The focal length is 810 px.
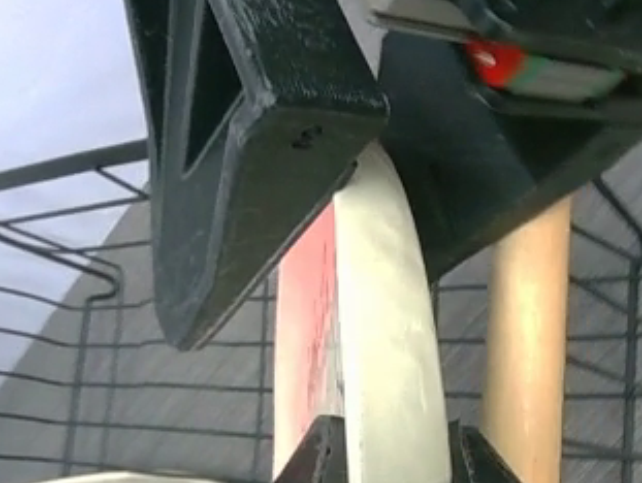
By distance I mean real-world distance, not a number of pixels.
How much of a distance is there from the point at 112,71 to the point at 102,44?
20 millimetres

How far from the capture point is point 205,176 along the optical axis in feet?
0.495

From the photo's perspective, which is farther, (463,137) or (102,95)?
(102,95)

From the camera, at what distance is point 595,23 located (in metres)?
0.132

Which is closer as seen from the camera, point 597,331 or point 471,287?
point 597,331

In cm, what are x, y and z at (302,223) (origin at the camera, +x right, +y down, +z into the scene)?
(-0.3, -0.3, 13.9)

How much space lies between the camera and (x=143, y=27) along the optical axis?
156mm

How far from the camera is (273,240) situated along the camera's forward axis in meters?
0.141

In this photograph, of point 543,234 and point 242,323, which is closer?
point 543,234

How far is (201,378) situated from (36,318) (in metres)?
0.184

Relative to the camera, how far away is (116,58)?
0.542 m

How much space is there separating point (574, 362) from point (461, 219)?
0.216 metres

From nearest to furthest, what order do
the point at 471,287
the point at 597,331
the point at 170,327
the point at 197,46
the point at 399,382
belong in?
the point at 399,382 → the point at 197,46 → the point at 170,327 → the point at 597,331 → the point at 471,287

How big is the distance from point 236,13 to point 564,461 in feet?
0.984

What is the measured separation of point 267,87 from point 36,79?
45.1 centimetres

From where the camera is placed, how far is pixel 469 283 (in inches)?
16.32

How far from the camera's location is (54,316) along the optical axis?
635mm

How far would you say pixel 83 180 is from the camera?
0.584m

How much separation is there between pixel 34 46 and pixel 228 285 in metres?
0.408

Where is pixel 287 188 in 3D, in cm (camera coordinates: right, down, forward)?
(-0.5, -0.8, 12.8)

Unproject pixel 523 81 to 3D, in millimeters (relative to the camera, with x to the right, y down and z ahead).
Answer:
(33, -26, 132)

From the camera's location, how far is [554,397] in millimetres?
176

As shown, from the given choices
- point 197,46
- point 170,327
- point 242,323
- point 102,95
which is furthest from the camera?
point 102,95
